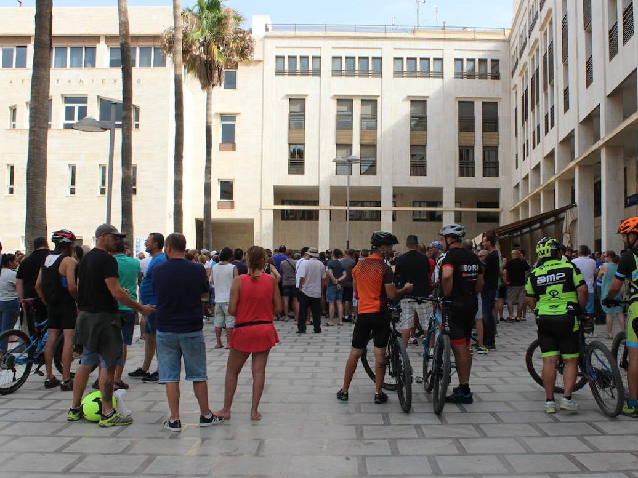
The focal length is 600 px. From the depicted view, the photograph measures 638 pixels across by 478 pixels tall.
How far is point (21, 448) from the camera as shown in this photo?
508cm

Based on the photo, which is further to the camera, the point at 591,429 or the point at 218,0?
the point at 218,0

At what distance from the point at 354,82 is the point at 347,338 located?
30.0 meters

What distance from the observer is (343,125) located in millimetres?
40148

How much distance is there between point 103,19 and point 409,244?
34090mm

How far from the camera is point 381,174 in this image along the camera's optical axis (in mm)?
39818

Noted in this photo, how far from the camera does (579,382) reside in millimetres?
6559

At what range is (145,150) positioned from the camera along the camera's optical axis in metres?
32.6

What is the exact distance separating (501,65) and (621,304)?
123 ft

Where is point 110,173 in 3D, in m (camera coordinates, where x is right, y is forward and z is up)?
(-5.09, 14.97, 1.60)

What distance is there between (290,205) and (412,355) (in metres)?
33.4

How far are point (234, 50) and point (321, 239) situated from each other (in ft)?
51.1

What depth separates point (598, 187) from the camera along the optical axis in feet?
98.6

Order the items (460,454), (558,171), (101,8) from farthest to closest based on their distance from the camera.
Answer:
(101,8), (558,171), (460,454)

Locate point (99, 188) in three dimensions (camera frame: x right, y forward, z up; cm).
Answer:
(-1175, 3282, 271)

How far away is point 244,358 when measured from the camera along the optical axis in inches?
237

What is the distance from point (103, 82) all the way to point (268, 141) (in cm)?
1081

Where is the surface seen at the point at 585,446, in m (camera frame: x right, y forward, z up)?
(2.21, 4.81, -1.73)

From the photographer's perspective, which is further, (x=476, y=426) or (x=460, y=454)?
(x=476, y=426)

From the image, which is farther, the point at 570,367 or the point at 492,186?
the point at 492,186

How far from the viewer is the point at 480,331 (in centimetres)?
1025

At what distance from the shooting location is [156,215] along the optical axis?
32306 mm

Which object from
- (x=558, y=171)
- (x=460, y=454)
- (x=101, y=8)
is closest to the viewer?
(x=460, y=454)
